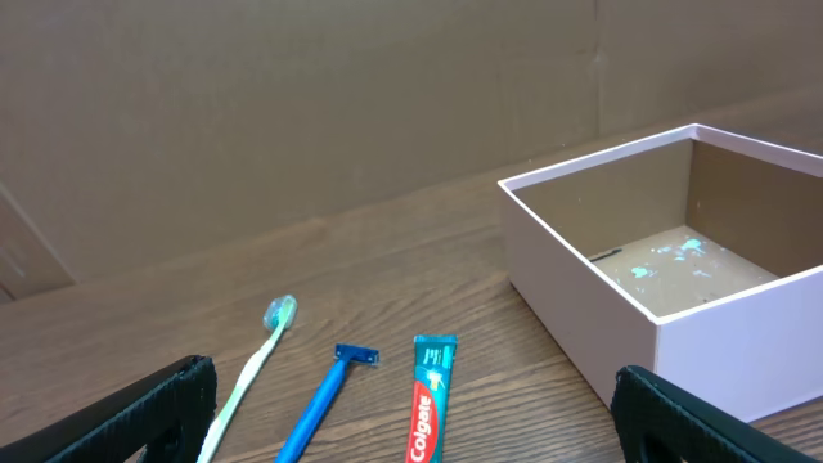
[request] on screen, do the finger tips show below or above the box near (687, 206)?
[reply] below
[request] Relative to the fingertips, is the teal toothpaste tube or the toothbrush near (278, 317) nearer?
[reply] the teal toothpaste tube
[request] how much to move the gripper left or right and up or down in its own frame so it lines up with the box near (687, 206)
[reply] 26.1 cm right / 7.9 cm down
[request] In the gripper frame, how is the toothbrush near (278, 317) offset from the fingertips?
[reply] 13.3 cm left / 18.2 cm down / 26.0 cm forward
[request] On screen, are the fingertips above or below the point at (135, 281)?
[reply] below
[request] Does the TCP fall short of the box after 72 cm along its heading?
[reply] no
